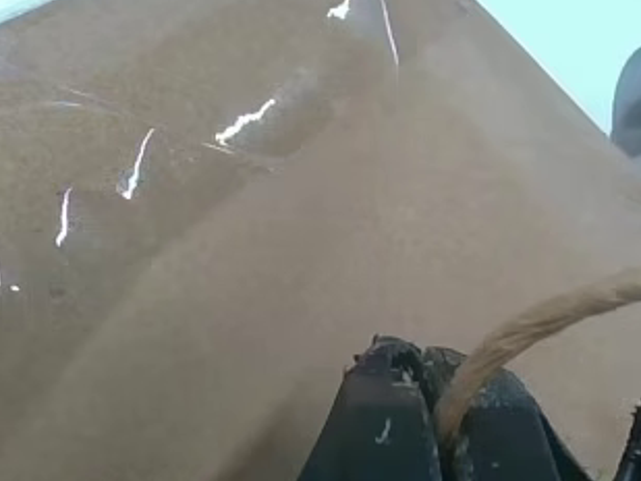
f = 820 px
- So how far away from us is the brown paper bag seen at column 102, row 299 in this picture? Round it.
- That's 4 in.
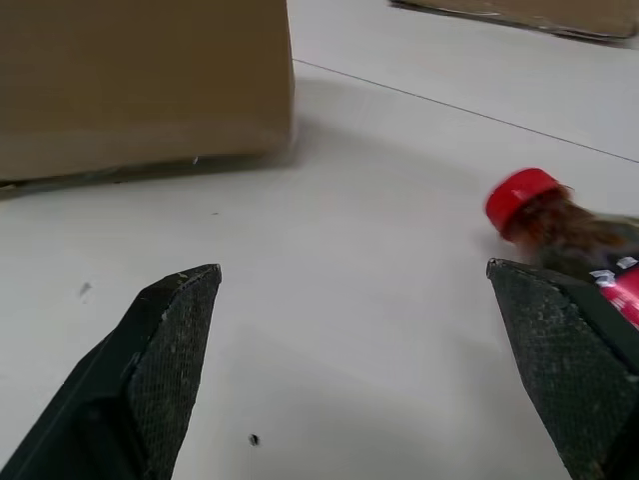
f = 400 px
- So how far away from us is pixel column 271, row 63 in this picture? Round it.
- That's 7 in.
